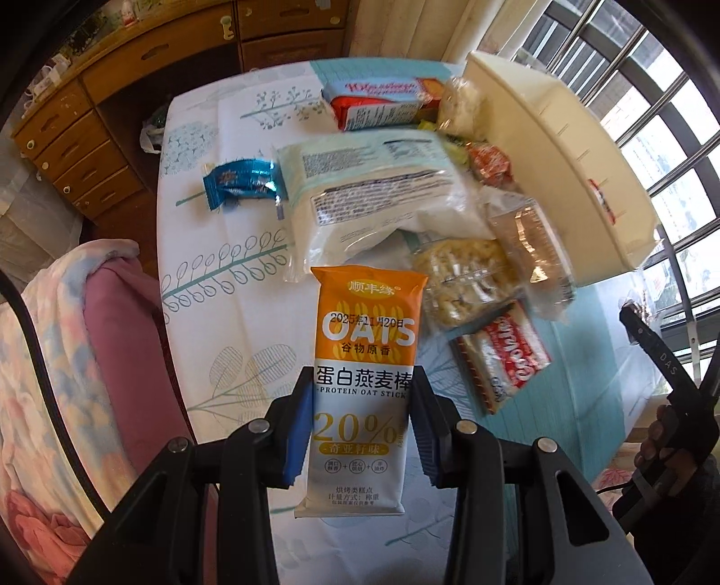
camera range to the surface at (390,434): 10.4 centimeters.
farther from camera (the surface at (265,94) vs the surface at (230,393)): The surface at (265,94).
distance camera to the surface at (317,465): 10.1 centimeters.
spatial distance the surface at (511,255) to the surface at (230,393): 22.1 centimeters.
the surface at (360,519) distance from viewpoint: 16.2 centimeters.
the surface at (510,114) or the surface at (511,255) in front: The surface at (511,255).
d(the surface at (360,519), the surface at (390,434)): 12.3 centimeters.
